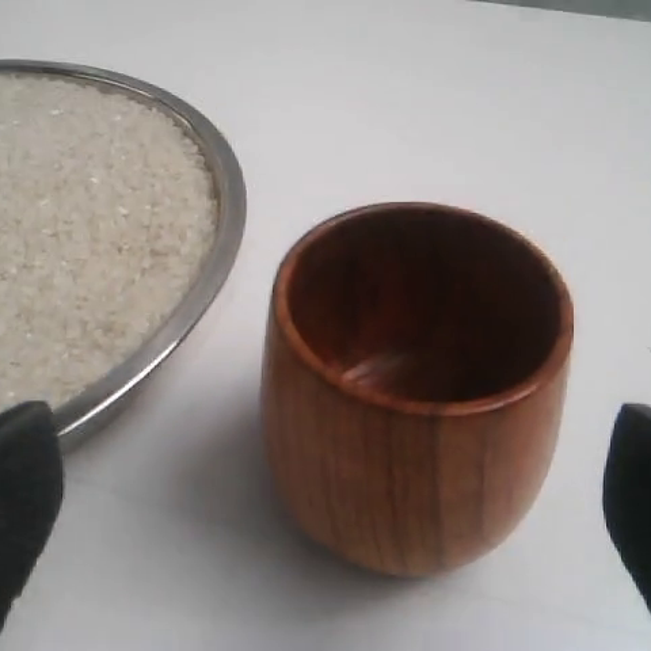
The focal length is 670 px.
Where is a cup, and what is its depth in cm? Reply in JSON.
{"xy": [412, 407], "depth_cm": 12.6}
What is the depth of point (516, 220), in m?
0.296
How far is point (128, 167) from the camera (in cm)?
26.2
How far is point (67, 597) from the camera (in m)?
0.177
